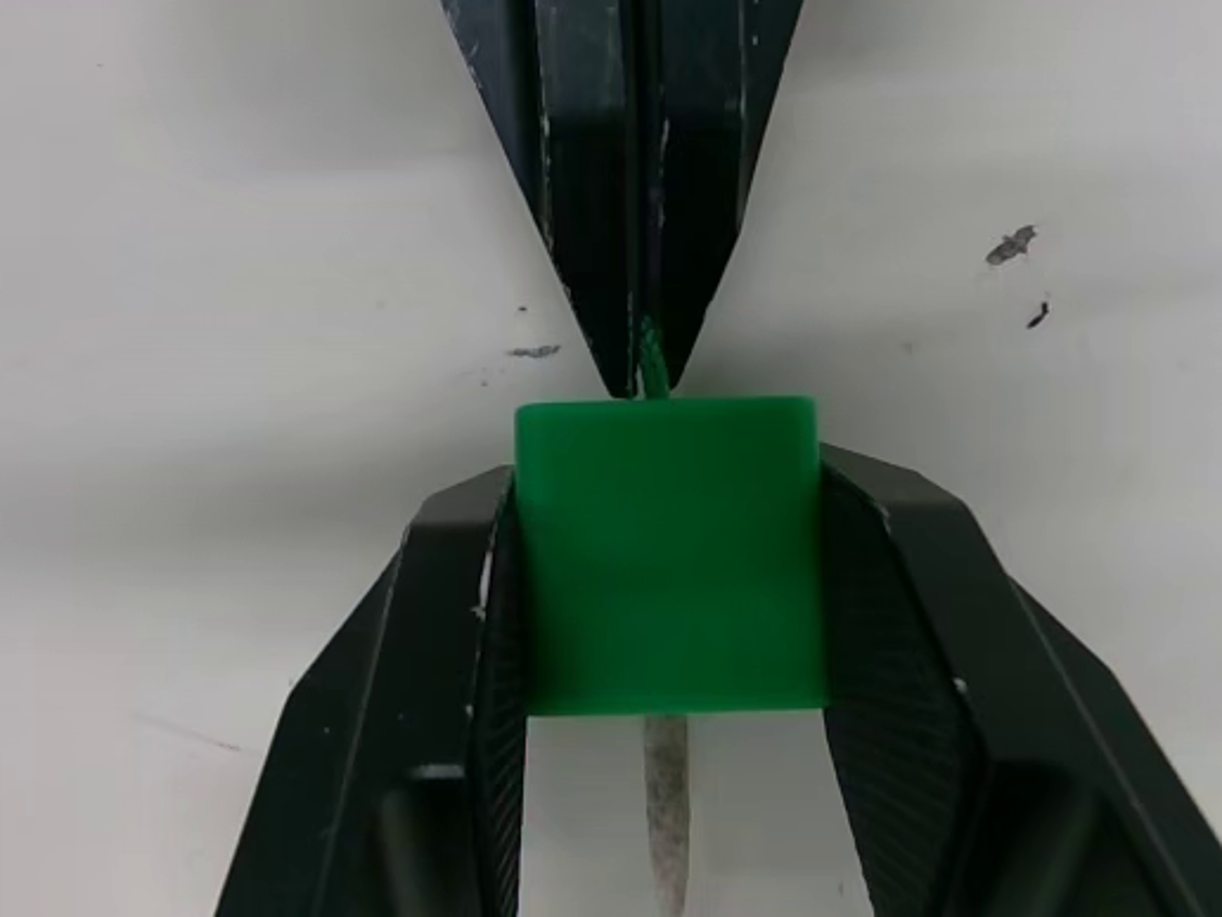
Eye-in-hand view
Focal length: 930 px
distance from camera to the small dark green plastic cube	83 mm.
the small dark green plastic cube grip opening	26 mm.
